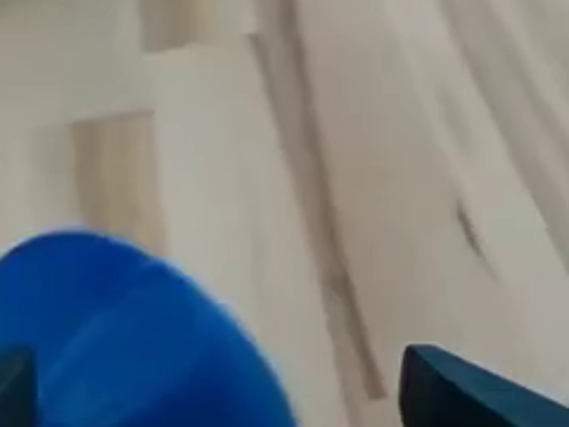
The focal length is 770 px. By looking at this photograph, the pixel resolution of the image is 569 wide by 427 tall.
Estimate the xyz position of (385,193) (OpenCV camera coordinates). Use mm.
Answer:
(31, -6, 253)

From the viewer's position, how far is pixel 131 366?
121 millimetres

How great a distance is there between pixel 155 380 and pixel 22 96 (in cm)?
20.1

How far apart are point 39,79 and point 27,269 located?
176 millimetres

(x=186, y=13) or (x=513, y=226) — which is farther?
(x=186, y=13)

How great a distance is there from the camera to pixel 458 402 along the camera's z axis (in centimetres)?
9.3

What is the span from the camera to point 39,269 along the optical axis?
5.35 inches

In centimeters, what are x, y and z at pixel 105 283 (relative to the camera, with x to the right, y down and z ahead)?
(-3.2, 1.2, 13.2)

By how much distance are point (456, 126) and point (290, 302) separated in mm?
86

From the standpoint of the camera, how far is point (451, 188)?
0.830 feet

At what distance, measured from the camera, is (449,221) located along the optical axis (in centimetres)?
24.5

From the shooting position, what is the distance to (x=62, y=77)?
29.4 cm

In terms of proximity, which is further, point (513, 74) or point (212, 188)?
point (513, 74)

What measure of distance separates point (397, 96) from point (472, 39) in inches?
1.56

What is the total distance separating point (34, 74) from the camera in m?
0.30

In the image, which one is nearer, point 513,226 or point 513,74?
point 513,226

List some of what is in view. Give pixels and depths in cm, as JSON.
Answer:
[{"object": "blue cap", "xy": [124, 402], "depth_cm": 11.7}]

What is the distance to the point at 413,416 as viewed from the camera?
0.11 metres
